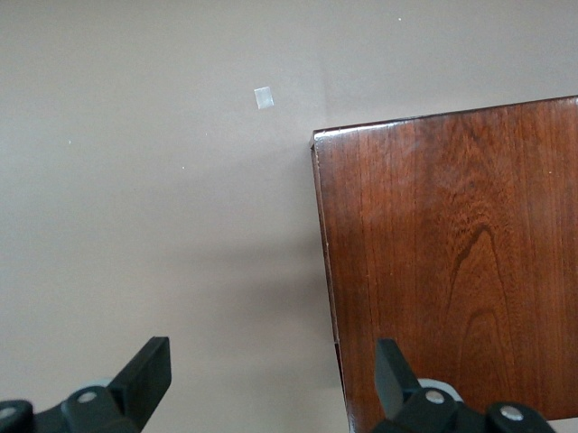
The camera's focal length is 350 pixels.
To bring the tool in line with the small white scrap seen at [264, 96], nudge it left.
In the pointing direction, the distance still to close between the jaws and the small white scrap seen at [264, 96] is 38.6 cm.
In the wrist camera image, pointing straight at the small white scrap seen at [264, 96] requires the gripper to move up.
